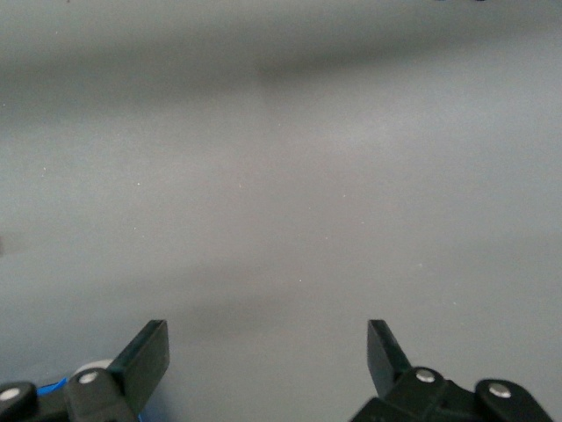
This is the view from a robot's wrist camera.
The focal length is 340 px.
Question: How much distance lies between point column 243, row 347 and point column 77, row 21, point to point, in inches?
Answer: 21.8in

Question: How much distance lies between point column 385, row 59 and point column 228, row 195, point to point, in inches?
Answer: 12.1in

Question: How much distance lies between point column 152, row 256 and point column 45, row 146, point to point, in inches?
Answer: 9.2in

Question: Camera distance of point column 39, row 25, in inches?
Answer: 19.5in

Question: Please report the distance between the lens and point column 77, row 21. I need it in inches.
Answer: 19.4in

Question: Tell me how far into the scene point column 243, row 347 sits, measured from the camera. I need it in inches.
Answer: 21.5in

